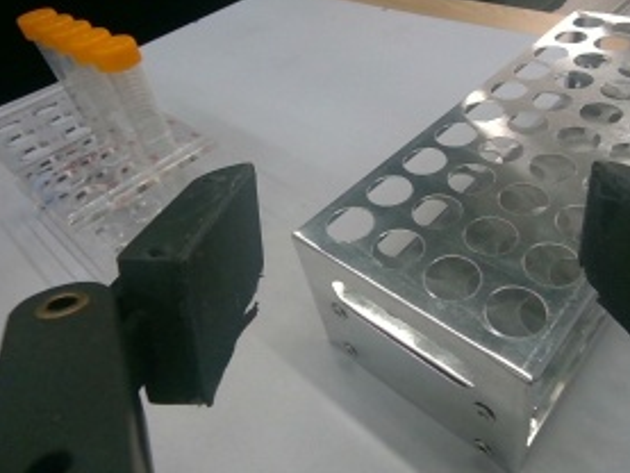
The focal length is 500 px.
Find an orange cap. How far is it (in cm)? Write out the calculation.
Location: (117, 55)
Opposite edges: (95, 65), (136, 44)
Size in pixels = sqrt((136 - 95)^2 + (65 - 44)^2) = 46 px
Actual size ≈ 2.1 cm
Distance from the camera = focal length * actual size / size in pixels = 500 * 2.1 / 46 = 22.8 cm
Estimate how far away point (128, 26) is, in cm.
83.0
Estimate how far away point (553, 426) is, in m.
0.20
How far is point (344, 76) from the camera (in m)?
0.45
